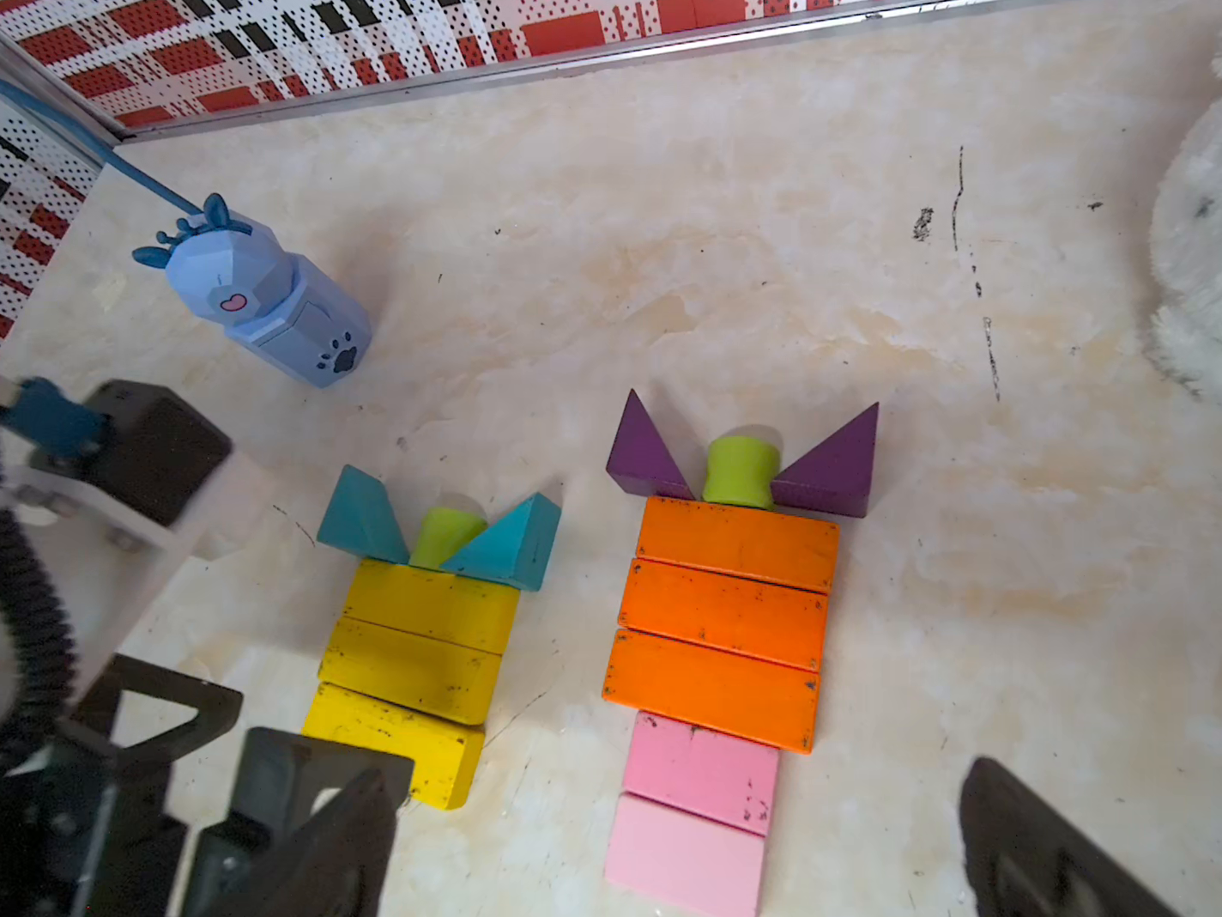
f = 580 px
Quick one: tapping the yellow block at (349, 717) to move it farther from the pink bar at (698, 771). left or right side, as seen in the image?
Right.
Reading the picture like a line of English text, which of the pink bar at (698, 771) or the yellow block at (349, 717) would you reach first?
The yellow block.
